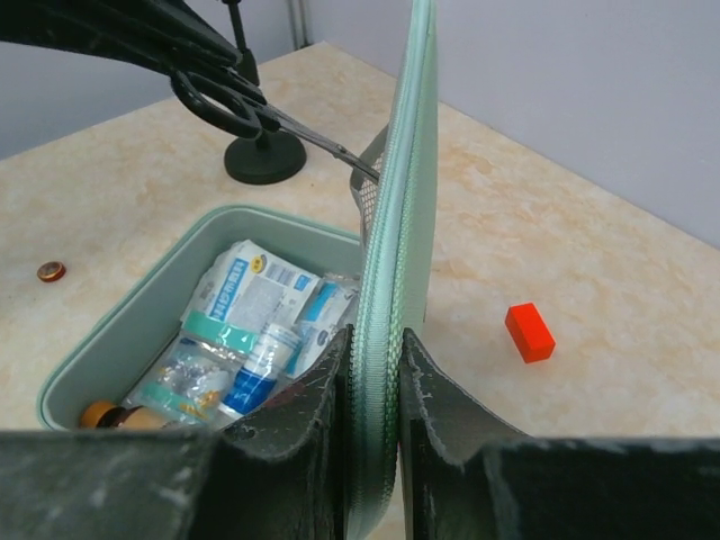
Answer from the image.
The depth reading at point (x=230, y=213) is 0.485m.
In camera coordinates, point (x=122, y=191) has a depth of 0.642m.
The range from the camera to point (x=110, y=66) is 0.779m.
